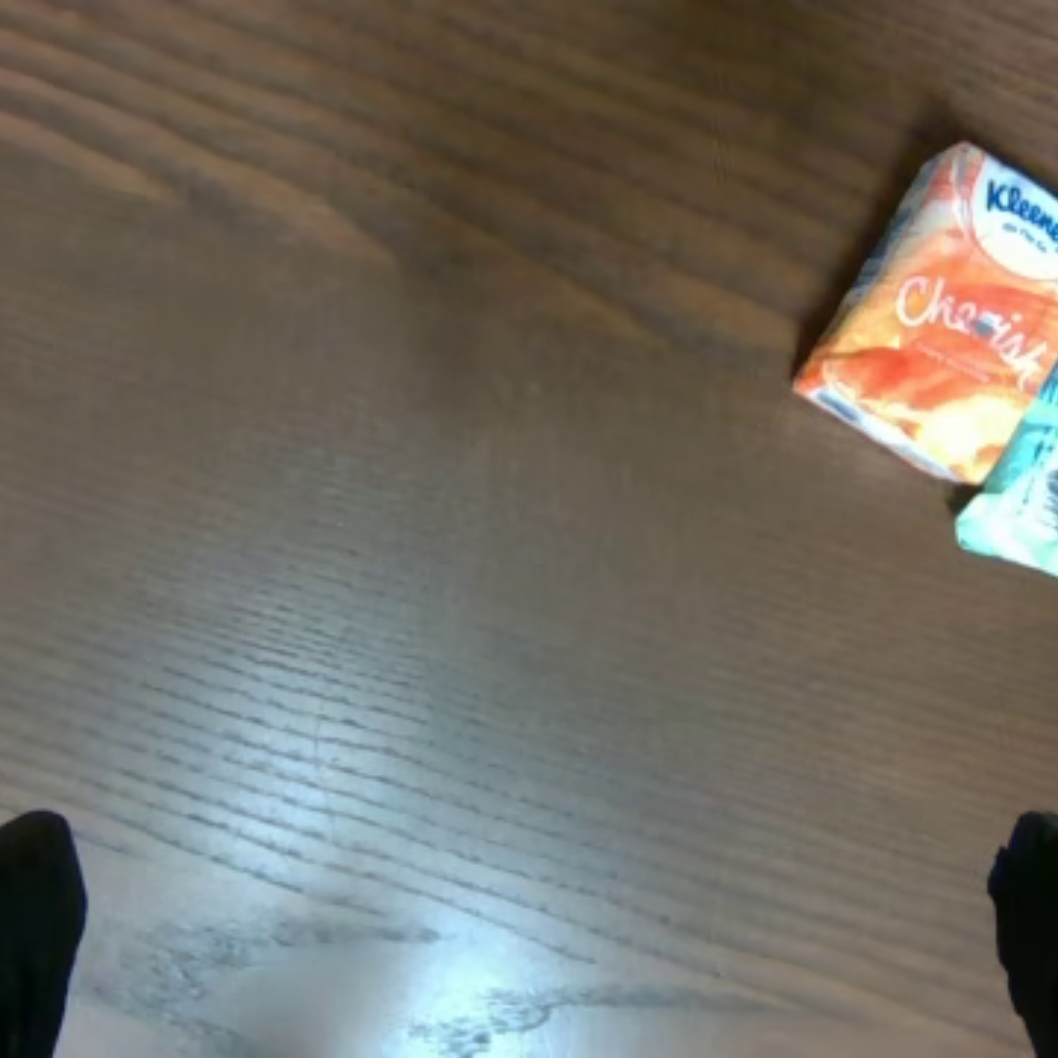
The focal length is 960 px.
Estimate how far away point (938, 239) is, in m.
0.24
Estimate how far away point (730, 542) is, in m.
0.27
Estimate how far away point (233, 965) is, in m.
0.27
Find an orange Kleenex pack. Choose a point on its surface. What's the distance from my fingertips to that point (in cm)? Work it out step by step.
Where the fingertips would meet: pixel (518, 869), depth: about 9.5 cm
Orange Kleenex pack: pixel (988, 265), depth: about 24.0 cm
Ahead = object depth - fingertip depth = 24.0 - 9.5 = 14.5 cm
Right of the fingertips: about 11.7 cm
Down from the fingertips: about -10.1 cm
Straight-line distance = sqrt(ahead^2 + right^2 + down^2) = sqrt(14.5^2 + 11.7^2 + (-10.1)^2) = 21.2 cm
